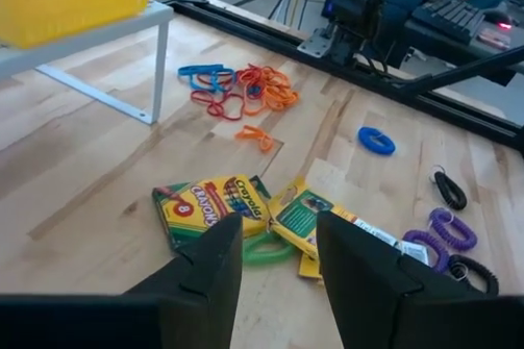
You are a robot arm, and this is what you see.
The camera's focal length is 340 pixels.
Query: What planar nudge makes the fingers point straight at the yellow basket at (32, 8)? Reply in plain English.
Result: Move 14.4 cm left and 7.5 cm up to align with the yellow basket at (32, 8).
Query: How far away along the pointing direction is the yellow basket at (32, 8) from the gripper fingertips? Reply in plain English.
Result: Estimated 12.7 cm.
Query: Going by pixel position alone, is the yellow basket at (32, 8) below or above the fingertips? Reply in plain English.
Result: In the camera image, the yellow basket at (32, 8) is above the fingertips.
